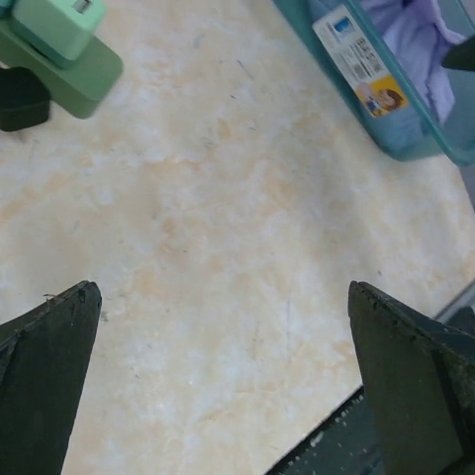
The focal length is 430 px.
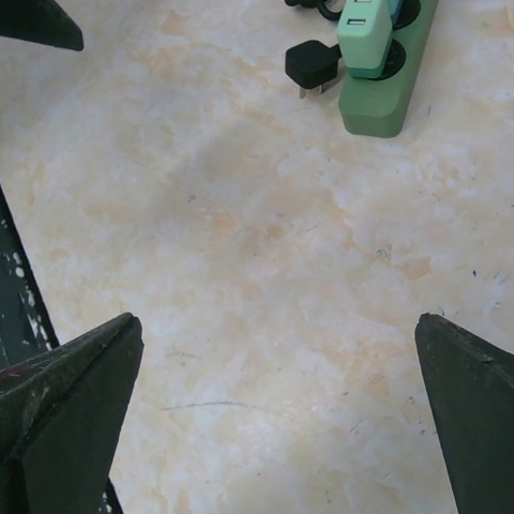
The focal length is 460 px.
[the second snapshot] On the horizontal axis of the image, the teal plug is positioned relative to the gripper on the right.
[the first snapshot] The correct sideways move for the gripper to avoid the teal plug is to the right.
